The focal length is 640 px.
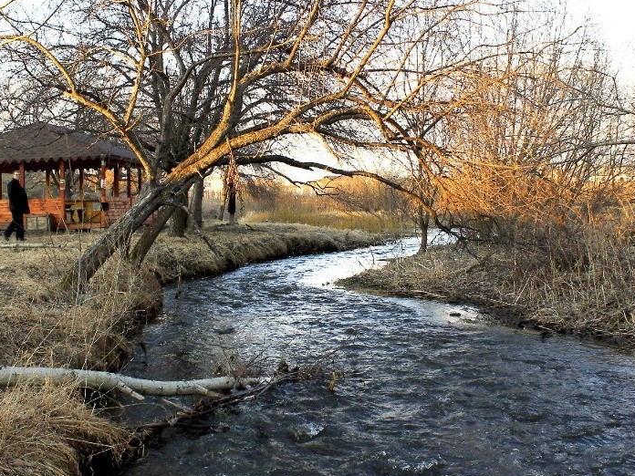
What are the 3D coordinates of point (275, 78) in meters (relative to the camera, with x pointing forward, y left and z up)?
(15.04, 0.98, 3.76)

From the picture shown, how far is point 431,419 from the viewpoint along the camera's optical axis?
5.92 m

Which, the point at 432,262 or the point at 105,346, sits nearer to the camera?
the point at 105,346

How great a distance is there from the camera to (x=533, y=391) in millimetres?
6643

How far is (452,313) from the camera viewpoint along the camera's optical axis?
10825 millimetres

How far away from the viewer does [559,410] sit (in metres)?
6.10

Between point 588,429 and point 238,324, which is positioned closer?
point 588,429

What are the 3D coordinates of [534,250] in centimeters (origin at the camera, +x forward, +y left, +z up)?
(1152, -387, -22)

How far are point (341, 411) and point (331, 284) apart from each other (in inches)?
334

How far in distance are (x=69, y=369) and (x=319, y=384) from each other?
104 inches

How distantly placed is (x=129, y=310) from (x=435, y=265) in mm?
7117

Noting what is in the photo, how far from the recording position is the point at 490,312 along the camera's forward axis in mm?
11059

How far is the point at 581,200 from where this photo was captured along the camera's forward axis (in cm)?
1038

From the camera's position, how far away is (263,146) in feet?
34.4

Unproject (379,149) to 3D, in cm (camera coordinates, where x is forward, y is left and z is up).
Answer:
(783, -76, 109)

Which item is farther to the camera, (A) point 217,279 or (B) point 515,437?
(A) point 217,279

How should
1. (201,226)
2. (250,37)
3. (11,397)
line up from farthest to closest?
(201,226) → (250,37) → (11,397)

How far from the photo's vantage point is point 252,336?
9217 millimetres

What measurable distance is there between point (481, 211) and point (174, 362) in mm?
4294

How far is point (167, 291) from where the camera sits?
13.4m

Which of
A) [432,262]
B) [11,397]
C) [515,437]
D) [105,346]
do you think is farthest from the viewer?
[432,262]

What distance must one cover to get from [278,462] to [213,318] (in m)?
5.58

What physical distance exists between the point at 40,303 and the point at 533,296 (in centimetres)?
772
